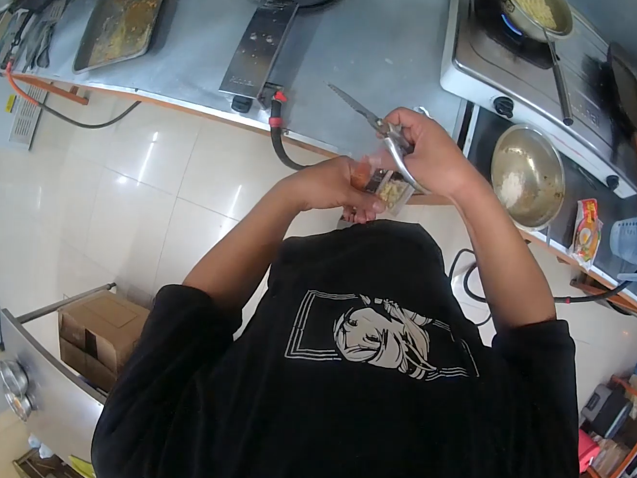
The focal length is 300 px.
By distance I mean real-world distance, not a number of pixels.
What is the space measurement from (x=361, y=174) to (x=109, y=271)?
1.735 m

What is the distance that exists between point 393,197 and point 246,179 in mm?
1113

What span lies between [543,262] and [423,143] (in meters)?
0.731

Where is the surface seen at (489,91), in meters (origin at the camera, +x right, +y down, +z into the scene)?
(0.349, -0.287, 0.473)

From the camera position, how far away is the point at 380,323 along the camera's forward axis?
0.255 metres

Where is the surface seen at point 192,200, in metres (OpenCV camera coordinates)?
(-0.641, -0.190, 1.421)

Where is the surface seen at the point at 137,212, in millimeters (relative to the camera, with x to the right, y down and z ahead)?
(-999, -135, 1438)

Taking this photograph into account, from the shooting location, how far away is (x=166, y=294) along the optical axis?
33.7cm

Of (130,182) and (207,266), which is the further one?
(130,182)

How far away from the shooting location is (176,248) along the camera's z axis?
57.46 inches

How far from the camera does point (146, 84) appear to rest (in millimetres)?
556

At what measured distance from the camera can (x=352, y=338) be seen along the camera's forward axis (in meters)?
0.230

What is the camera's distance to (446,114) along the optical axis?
538mm

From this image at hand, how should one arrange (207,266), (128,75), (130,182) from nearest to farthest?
(207,266) → (128,75) → (130,182)

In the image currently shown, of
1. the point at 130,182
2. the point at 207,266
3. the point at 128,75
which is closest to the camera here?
the point at 207,266

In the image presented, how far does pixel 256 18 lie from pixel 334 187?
0.418 meters

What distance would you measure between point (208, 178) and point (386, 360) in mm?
1380

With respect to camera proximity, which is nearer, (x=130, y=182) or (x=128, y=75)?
(x=128, y=75)

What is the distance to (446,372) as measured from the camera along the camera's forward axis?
0.210 m

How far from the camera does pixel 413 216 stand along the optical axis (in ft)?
4.401

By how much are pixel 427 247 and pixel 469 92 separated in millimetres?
326

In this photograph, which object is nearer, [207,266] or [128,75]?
[207,266]

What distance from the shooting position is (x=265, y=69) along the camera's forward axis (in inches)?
19.27
